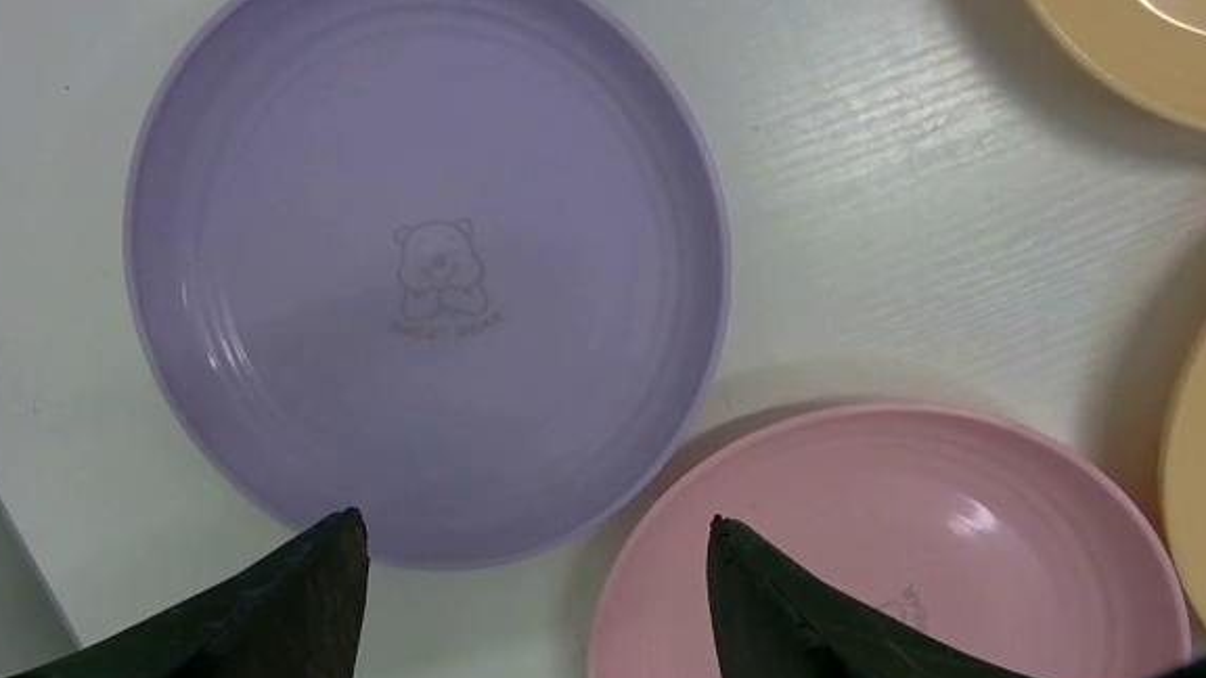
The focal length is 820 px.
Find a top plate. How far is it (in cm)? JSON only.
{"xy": [1142, 5], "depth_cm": 23.7}
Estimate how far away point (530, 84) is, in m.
0.266
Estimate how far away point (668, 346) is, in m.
0.282
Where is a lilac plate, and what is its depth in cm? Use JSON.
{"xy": [430, 250], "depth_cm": 28.4}
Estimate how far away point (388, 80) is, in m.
0.271
